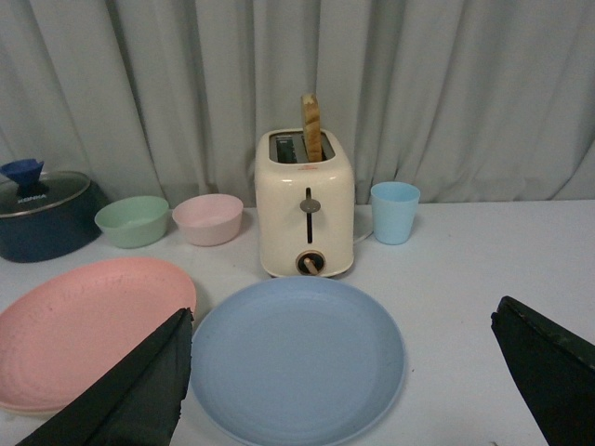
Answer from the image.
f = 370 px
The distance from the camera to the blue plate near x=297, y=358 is 0.406 m.
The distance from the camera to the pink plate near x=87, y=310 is 0.481 m.
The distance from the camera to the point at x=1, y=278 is 0.558 m.
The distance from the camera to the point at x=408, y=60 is 0.553 m.
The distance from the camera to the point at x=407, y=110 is 0.601 m.
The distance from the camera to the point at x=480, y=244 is 0.596 m.
